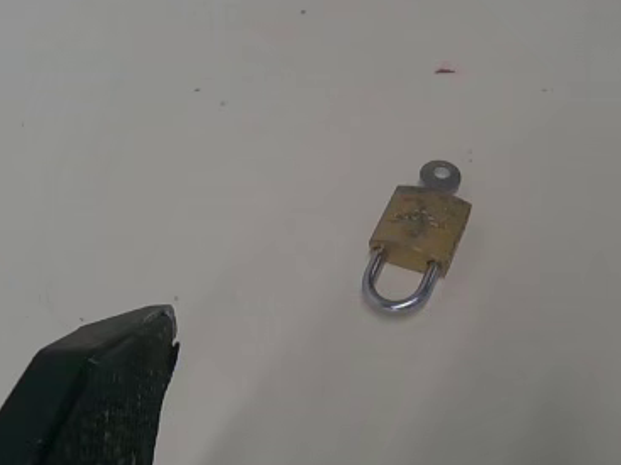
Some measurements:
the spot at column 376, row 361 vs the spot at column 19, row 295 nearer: the spot at column 376, row 361
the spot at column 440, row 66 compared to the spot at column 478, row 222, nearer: the spot at column 478, row 222
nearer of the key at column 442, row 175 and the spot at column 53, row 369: the spot at column 53, row 369
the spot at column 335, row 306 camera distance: 18.3 cm
